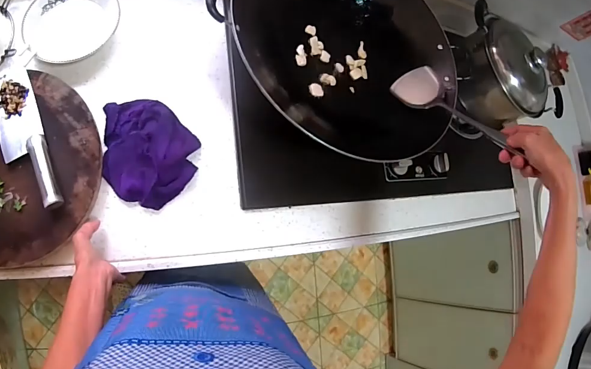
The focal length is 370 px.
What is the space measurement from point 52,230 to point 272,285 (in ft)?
3.371

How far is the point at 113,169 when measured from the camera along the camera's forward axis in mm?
531

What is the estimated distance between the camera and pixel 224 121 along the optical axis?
63.4 centimetres

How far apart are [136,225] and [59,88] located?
26.3 centimetres

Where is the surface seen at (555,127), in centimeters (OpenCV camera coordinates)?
(59.6, -13.5, 68.2)

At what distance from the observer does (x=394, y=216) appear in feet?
2.451

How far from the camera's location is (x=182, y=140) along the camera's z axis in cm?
58.3

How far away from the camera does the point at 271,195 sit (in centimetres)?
63.6

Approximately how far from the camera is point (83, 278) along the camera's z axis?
1.314ft

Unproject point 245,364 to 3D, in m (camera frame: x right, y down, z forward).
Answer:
(-0.036, 0.138, 0.257)

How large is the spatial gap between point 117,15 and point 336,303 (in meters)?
1.312

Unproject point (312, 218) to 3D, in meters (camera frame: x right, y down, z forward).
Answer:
(0.030, 0.061, 0.667)

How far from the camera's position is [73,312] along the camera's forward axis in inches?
14.31

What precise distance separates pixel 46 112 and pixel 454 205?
2.796 ft

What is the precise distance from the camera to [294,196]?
65.4cm

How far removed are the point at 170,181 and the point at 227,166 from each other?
0.347 feet

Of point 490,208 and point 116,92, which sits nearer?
point 116,92

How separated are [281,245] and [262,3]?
435 millimetres

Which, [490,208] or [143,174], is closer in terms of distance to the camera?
[143,174]

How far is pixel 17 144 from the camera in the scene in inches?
17.32
